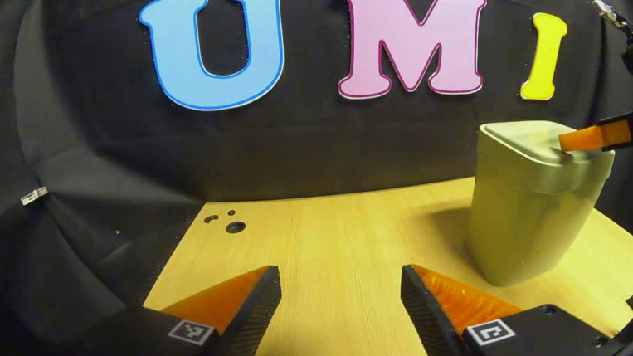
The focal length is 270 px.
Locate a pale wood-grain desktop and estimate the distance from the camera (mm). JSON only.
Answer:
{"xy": [335, 244], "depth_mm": 561}

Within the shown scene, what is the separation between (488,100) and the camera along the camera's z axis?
0.539 meters

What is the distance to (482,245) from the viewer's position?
0.412 m

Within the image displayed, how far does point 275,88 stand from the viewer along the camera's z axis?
519mm

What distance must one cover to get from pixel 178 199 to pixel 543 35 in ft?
3.817

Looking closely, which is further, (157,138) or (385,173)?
(385,173)

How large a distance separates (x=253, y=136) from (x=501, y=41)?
667mm

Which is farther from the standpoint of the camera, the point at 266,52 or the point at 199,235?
the point at 199,235

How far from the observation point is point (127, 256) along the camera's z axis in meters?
0.606

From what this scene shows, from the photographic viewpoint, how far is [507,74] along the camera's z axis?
49.5cm

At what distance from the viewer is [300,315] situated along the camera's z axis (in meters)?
0.398

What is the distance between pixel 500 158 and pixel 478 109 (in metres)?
0.302

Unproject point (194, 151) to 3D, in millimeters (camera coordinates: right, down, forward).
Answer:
(-301, -67, 601)

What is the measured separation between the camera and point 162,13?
376 millimetres

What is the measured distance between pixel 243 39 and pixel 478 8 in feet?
1.756

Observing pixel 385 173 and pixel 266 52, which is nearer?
pixel 266 52

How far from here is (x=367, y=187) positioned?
0.703m

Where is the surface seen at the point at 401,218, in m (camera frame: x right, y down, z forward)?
(0.203, 0.115, 0.610)
